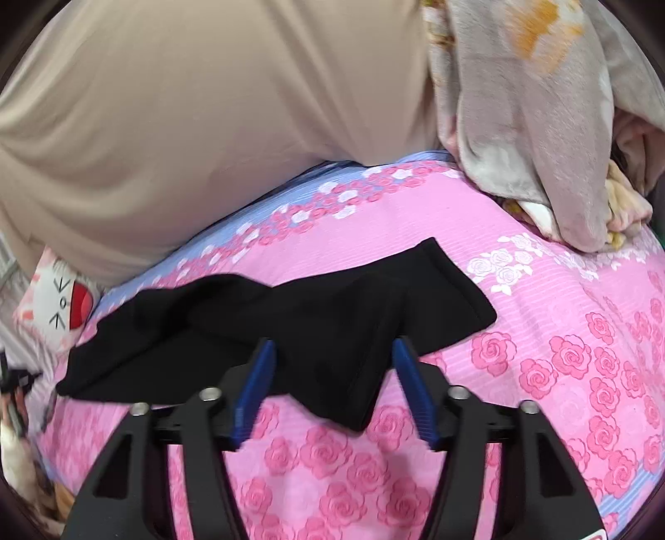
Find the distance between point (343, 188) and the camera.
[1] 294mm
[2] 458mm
2
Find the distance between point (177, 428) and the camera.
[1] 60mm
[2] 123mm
1
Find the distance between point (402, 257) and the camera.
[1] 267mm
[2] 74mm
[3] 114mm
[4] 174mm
1
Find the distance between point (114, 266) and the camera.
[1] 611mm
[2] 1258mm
1
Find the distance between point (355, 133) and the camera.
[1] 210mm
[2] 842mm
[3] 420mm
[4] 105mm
3
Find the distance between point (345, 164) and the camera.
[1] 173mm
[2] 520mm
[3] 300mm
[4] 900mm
2
